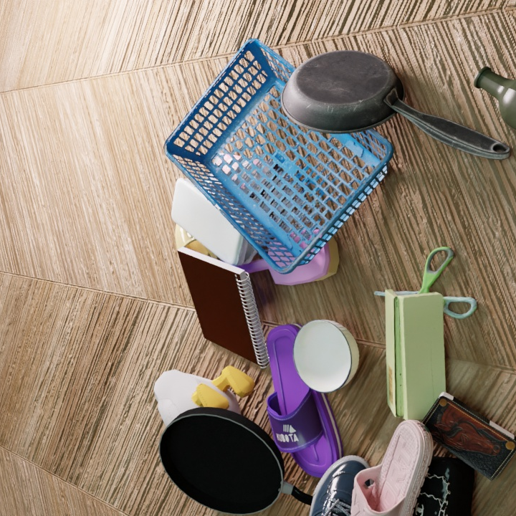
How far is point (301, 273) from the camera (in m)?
1.127
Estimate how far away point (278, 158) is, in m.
1.044
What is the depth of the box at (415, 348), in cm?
98.3
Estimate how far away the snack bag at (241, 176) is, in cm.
121.6
